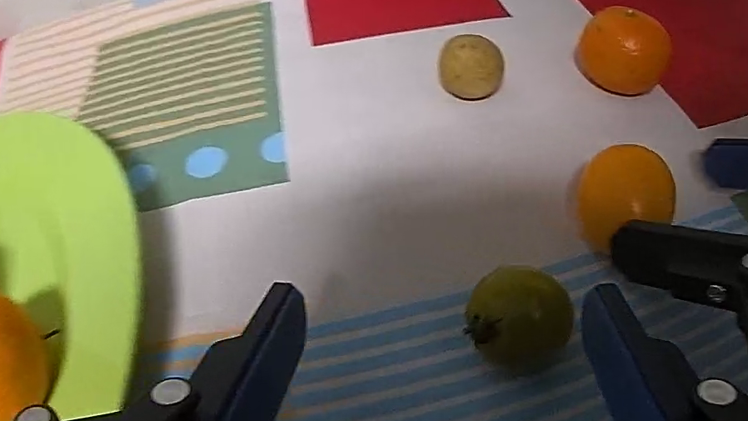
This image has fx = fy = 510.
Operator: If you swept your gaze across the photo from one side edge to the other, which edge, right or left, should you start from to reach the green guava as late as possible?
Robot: left
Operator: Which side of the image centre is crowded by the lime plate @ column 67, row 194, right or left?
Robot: left
